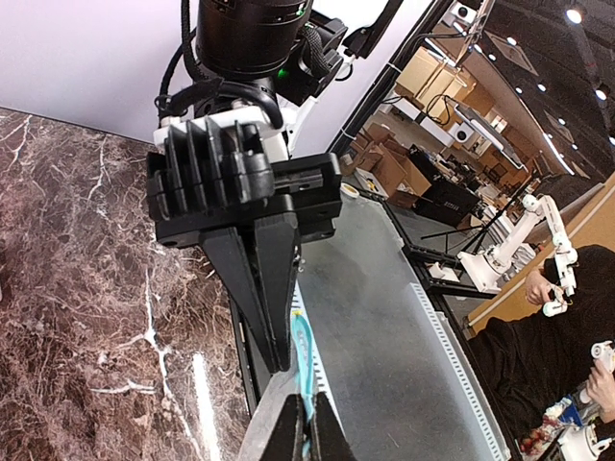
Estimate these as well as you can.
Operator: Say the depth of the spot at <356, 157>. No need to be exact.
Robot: 334 centimeters
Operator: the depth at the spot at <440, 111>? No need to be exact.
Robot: 75 centimeters
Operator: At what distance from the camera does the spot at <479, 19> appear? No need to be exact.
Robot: 53 centimeters
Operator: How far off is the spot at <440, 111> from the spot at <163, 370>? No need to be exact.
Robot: 81 centimeters
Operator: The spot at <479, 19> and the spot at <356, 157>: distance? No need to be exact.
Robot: 284 centimeters
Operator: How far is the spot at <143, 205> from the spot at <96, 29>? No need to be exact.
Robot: 36 centimeters
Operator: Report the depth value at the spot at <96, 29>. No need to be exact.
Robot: 45 centimeters
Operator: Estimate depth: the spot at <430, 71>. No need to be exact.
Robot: 451 centimeters
